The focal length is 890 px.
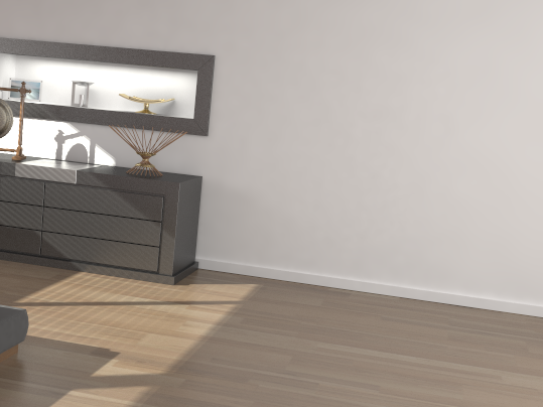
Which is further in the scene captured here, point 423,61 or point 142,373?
point 423,61

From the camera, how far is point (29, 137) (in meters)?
5.93

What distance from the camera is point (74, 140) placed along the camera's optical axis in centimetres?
587

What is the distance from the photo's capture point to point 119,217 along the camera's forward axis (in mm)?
5277

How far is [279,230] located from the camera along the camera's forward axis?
18.6 feet

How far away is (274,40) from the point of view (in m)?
5.55

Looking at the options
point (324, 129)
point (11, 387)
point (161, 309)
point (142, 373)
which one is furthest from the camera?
point (324, 129)

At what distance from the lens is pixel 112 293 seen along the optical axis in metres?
4.88

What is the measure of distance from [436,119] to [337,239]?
0.94 m

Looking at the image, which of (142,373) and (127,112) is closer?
(142,373)

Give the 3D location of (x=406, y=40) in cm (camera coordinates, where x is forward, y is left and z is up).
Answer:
(541, -80, 97)

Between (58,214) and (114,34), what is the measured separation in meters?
1.25

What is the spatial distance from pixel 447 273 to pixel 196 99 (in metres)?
1.89

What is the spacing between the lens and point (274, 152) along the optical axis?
222 inches

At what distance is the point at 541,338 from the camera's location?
4.90 m

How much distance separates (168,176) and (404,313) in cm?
163

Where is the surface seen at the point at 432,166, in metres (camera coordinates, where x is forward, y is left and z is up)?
(5.45, -0.97, 0.22)

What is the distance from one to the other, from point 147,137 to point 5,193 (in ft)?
3.22

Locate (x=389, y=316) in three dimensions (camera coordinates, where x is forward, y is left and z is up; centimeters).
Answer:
(503, -65, -63)

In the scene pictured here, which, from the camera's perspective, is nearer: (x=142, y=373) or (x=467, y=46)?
(x=142, y=373)

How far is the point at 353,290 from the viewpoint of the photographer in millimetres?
5607

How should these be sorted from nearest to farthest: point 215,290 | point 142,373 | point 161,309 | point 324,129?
point 142,373 < point 161,309 < point 215,290 < point 324,129

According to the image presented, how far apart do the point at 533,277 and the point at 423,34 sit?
158 centimetres
